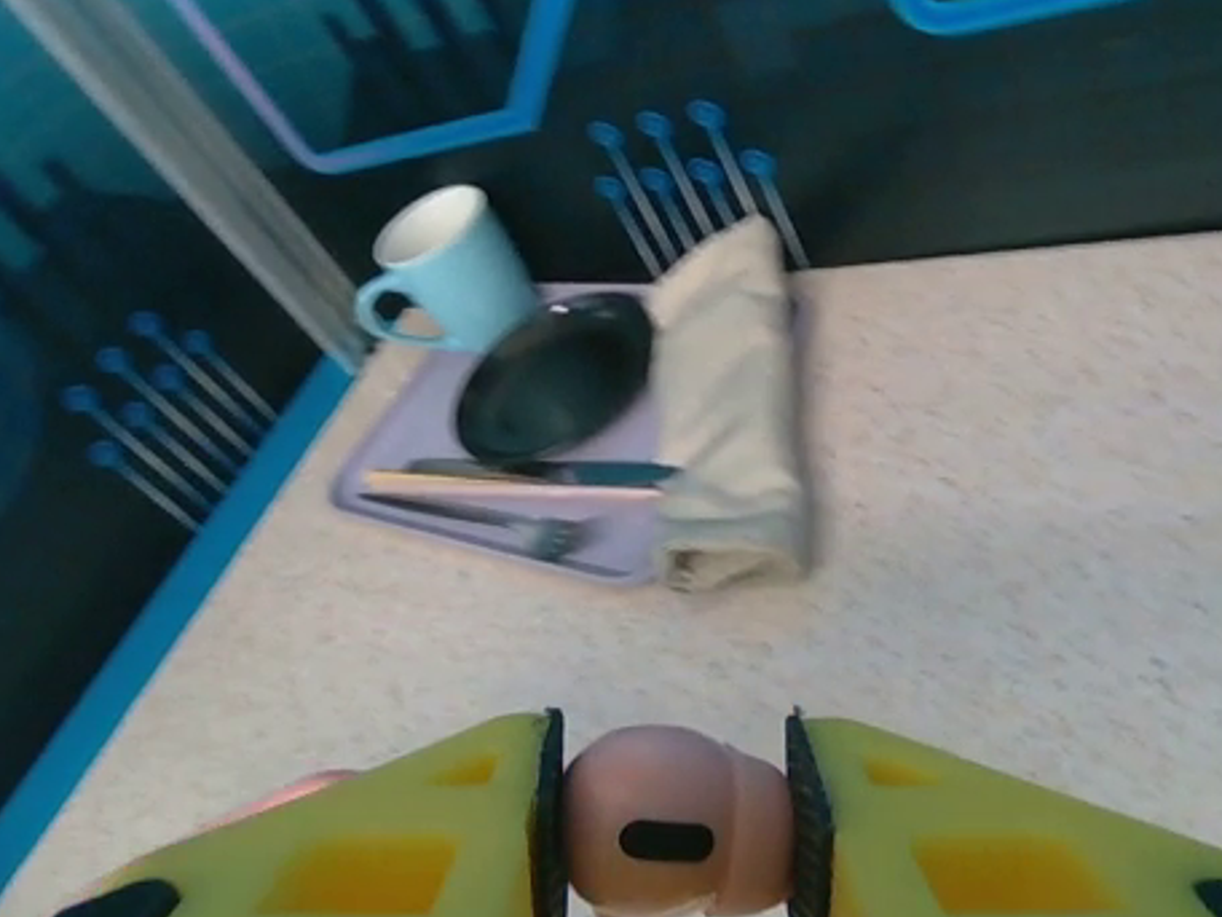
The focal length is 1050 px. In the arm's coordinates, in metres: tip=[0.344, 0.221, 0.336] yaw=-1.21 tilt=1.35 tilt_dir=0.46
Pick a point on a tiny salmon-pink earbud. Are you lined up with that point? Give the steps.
Tiny salmon-pink earbud: pixel (652, 813)
Where the gripper would land, going straight down: (678, 773)
Error right in the image ≈ 0.001 m
Error up in the image ≈ -0.007 m
Image right, in the arm's axes = (cos(yaw), sin(yaw)) = (cos(-1.21), sin(-1.21)) = (0.353, -0.936)
Image up, in the arm's axes = (-sin(yaw), cos(yaw)) = (0.936, 0.353)
Move = error right × image right + error up × image up = 0.001 × (0.353, -0.936) + (-0.007) × (0.936, 0.353) = (-0.006, -0.003) m
New position = tip + move = (0.344, 0.221) + (-0.006, -0.003) = (0.338, 0.218) m
Distance to move = √((-0.006)² + (-0.003)²) = 0.007 m
Lined up (within 0.02 m)? 0.007 < 0.02, so yes
